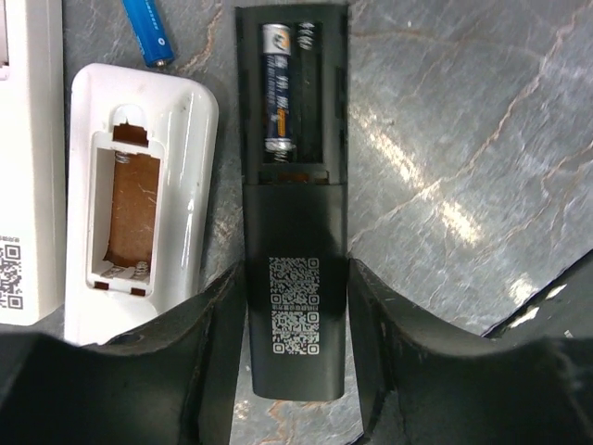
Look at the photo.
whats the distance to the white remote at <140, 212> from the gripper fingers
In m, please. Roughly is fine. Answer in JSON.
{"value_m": 0.06}

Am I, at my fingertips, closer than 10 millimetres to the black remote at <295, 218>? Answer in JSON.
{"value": false}

